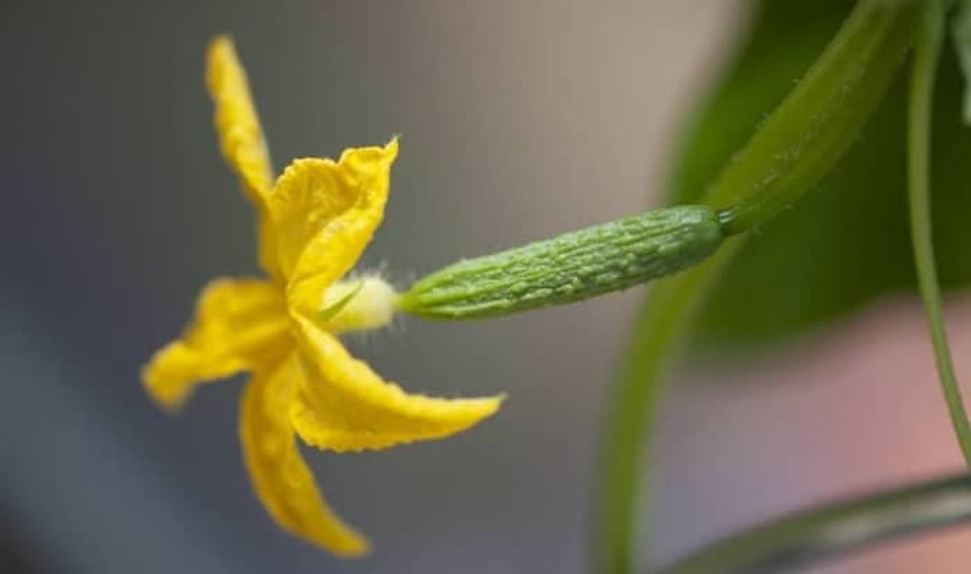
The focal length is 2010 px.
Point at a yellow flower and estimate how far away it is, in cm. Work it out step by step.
Pixel: (301, 320)
Opposite edges: (226, 38), (334, 553)
Span in the image = sqrt((334 - 226)^2 + (553 - 38)^2) = 526 px
True span: about 4.3 cm
Distance from the camera = focal length * true span / span in the image = 2010 * 4.3 / 526 = 16.4 cm
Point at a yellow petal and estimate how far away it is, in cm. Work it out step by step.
Pixel: (242, 139)
Opposite edges: (219, 36), (275, 275)
Span in the image = sqrt((275 - 219)^2 + (275 - 36)^2) = 245 px
True span: about 2.1 cm
Distance from the camera = focal length * true span / span in the image = 2010 * 2.1 / 245 = 17.2 cm
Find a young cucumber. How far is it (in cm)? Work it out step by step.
Pixel: (569, 266)
Opposite edges: (402, 308), (719, 228)
Span in the image = sqrt((719 - 402)^2 + (308 - 228)^2) = 327 px
True span: about 2.5 cm
Distance from the camera = focal length * true span / span in the image = 2010 * 2.5 / 327 = 15.4 cm
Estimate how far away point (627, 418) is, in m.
0.209
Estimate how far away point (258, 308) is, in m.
0.179
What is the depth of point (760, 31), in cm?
21.6
